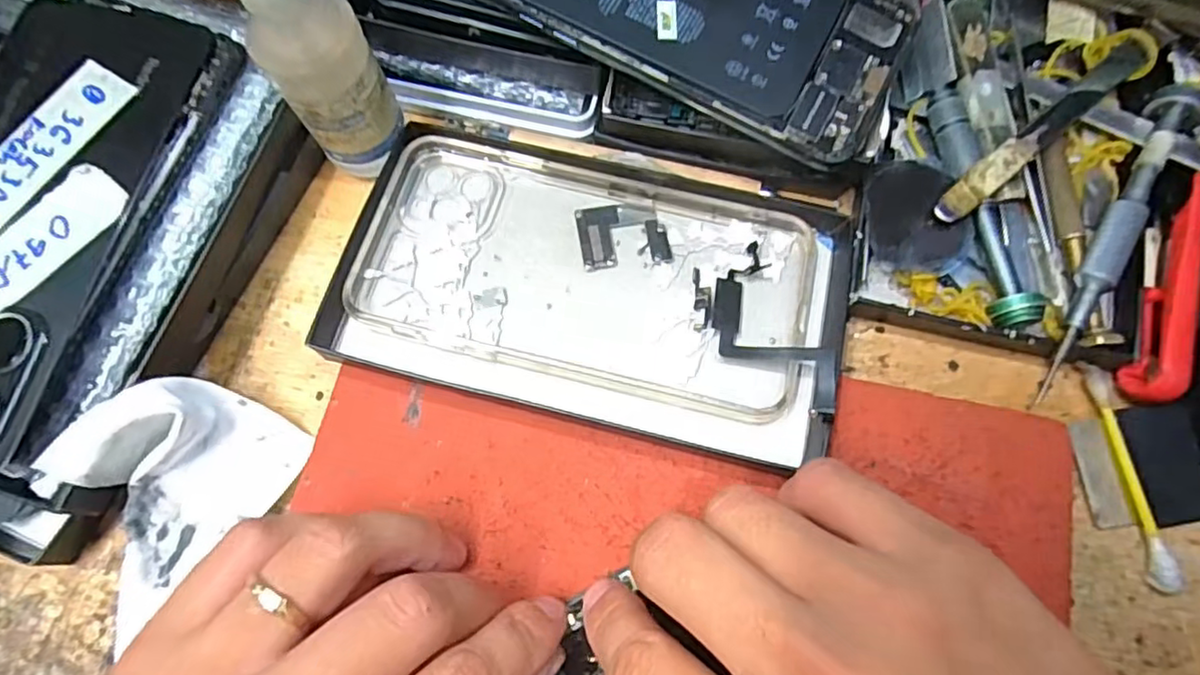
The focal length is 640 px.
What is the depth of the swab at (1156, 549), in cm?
21.4
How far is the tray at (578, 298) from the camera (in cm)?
23.0
